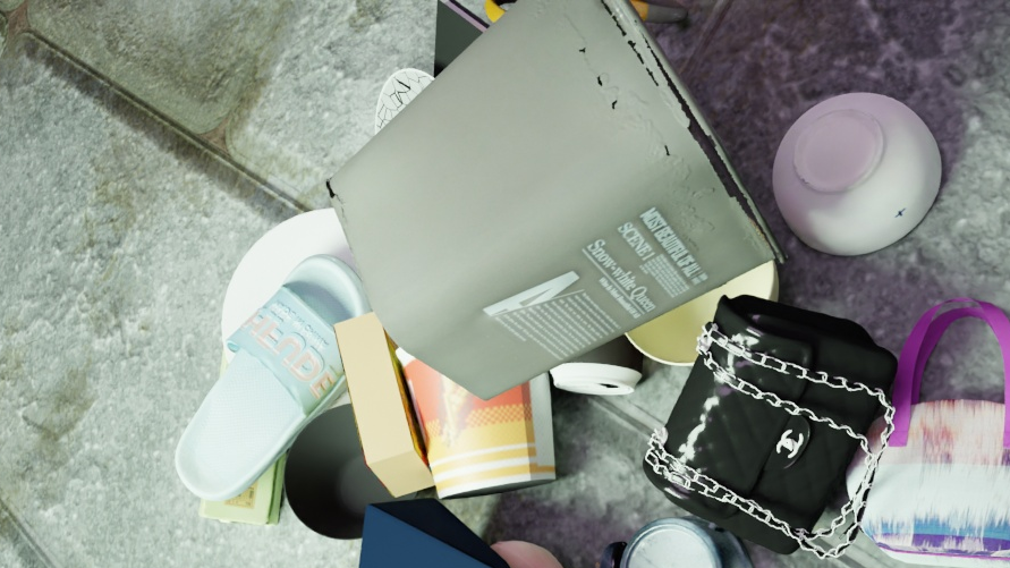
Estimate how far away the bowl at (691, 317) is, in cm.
76.0
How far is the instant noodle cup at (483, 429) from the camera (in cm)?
82.9
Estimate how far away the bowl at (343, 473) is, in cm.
91.4
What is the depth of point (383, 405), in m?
0.836
